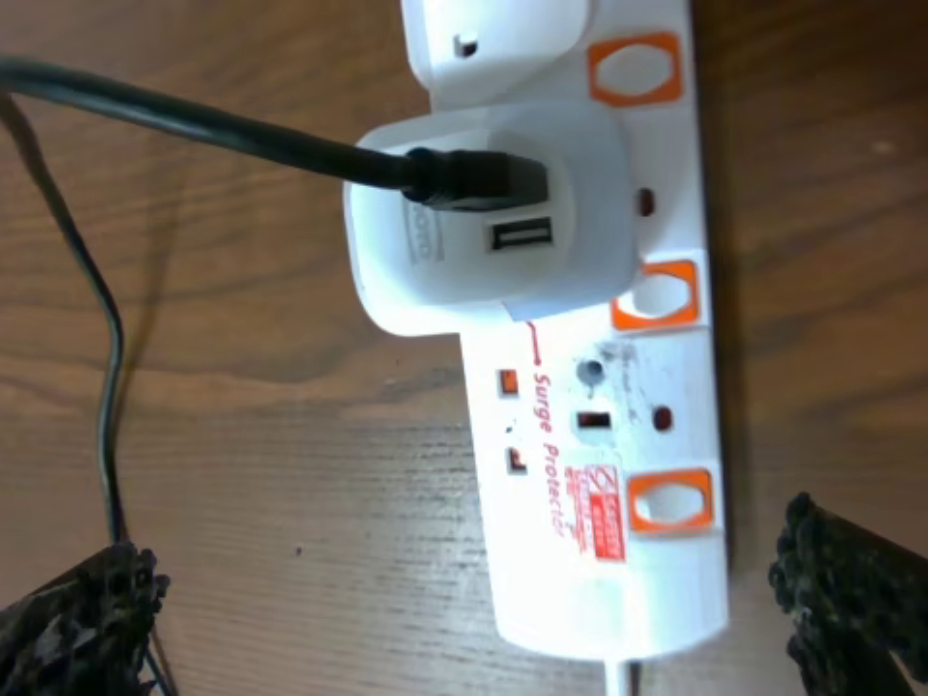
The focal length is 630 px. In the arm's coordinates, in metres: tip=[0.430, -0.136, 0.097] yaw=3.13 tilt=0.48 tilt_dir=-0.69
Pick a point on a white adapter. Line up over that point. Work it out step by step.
White adapter: at (459, 271)
Spot straight below the gripper: (552, 436)
Error right in the picture ≈ -0.015 m
Error up in the picture ≈ 0.045 m
Picture right, in the arm's axes = (cos(yaw), sin(yaw)) = (cos(3.13), sin(3.13)) = (-1.000, 0.012)
Picture up, in the arm's axes = (-sin(yaw), cos(yaw)) = (-0.012, -1.000)
Move = error right * picture right + error up * picture up = -0.015 * (-1.000, 0.012) + 0.045 * (-0.012, -1.000) = (0.014, -0.045) m
New position = tip + move = (0.430, -0.136) + (0.014, -0.045) = (0.444, -0.181) m
Distance to move = sqrt(0.014^2 + (-0.045)^2) = 0.047 m
Already lined up (within 0.02 m)? 0.047 >= 0.02, so no
